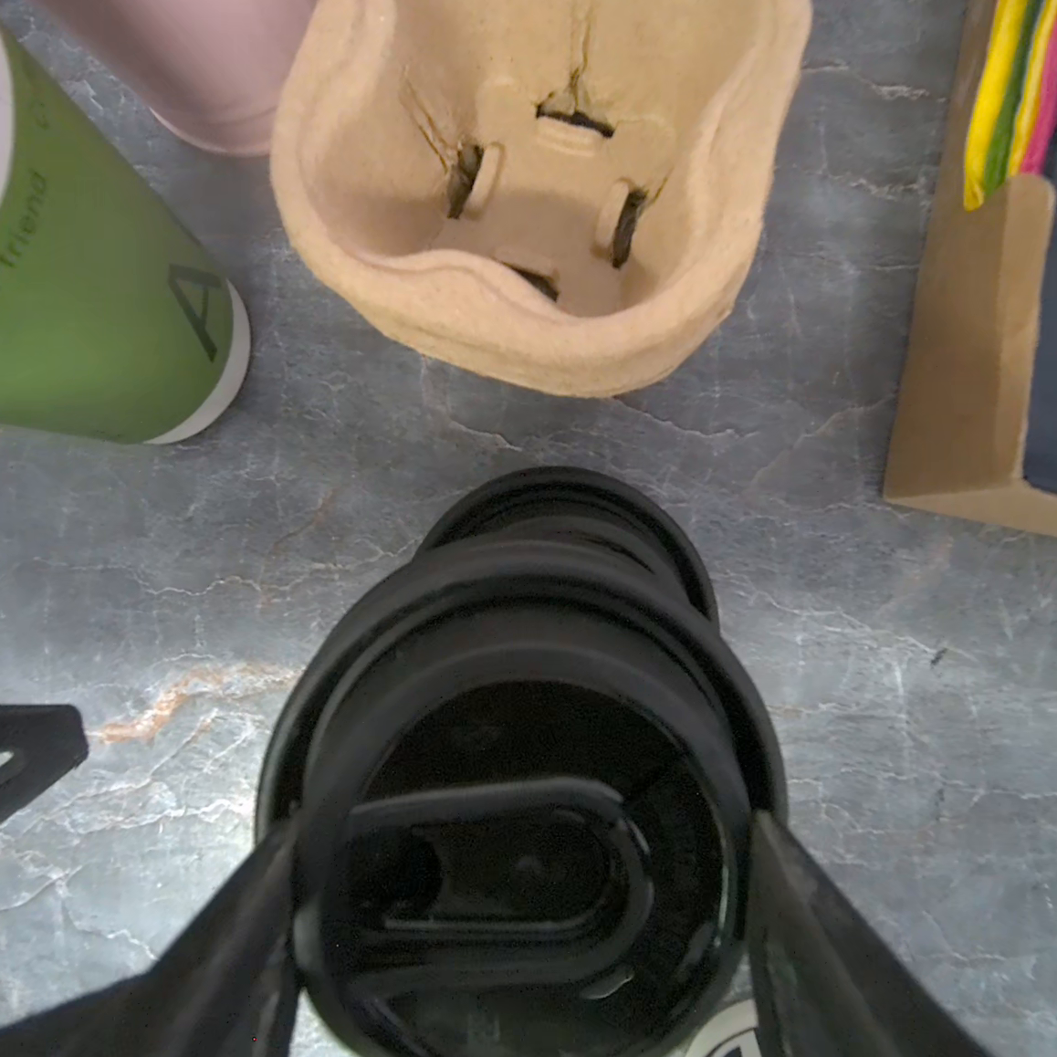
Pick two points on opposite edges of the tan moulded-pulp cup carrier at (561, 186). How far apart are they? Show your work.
Actual size ≈ 10.2 cm
Edge pixels: (274, 186), (769, 186)
Size in pixels = 769 − 274 = 495 px
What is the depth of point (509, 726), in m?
0.092
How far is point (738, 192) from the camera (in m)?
0.119
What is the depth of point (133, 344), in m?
0.150
